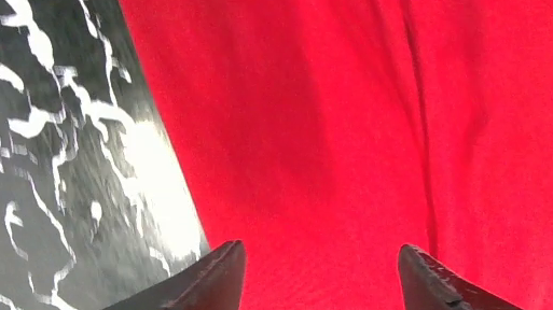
- lateral move to align with the red cloth @ (x=339, y=139): 0.7 centimeters to the right
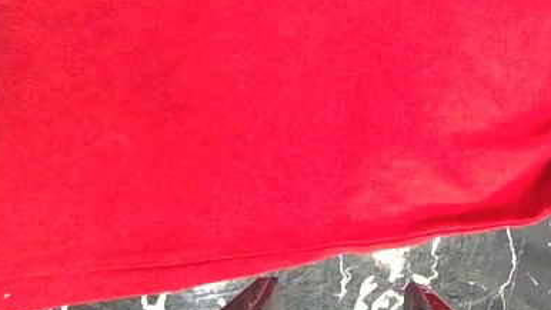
- lateral move to align with the red cloth @ (x=170, y=79): 6.7 centimeters to the left
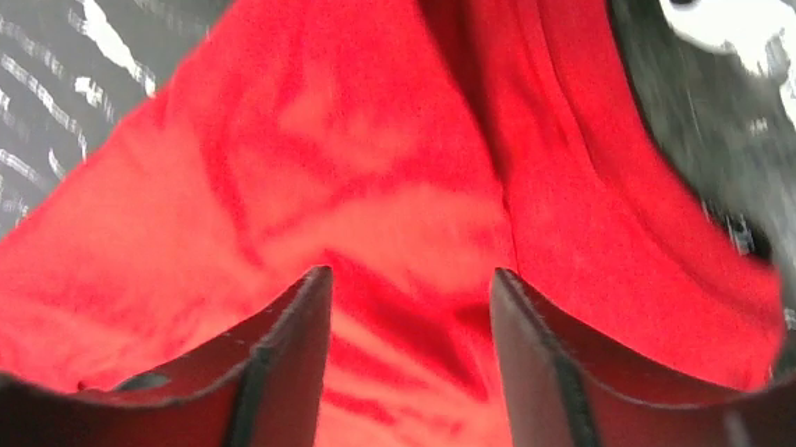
- lateral move to align with the red cloth @ (x=406, y=116): 0.2 centimeters to the left
